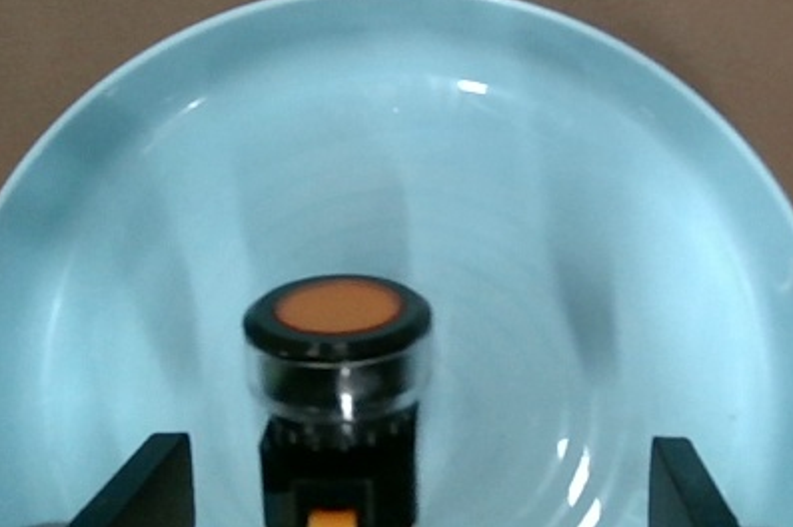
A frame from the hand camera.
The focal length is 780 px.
> Please say whether the orange switch located at (336,388) lies to the right of the robot's hand. Reply YES or NO.
NO
> How far left/right, up/down and in/out from the fingertips is the light blue plate located at (664,218)?
right 0.052 m, up 0.055 m, forward 0.007 m
> What's the camera's distance to the orange switch located at (336,388)?
0.134 m
> How much higher or lower than the tool line is the orange switch located at (336,388), as seen by the wrist camera?
up 0.030 m
